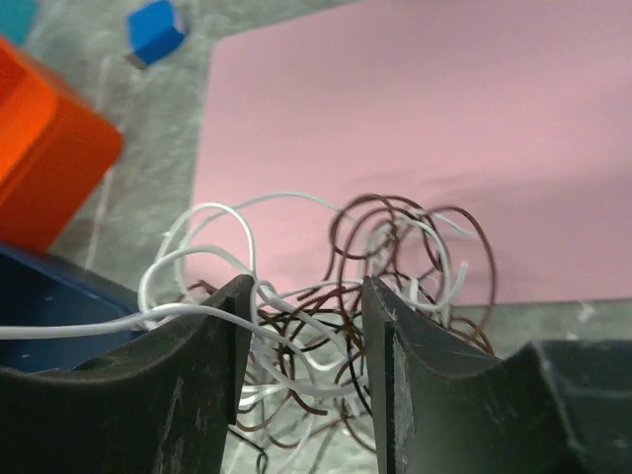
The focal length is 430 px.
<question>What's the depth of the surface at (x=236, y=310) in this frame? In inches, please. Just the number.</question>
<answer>4.7</answer>
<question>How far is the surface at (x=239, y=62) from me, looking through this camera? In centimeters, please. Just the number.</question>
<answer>32.7</answer>
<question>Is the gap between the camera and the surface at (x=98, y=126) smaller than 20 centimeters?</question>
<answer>nope</answer>
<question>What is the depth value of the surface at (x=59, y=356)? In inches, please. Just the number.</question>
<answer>12.2</answer>
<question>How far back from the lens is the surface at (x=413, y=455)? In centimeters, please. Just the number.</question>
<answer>6.7</answer>
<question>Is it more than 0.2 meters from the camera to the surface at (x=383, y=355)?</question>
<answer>nope</answer>
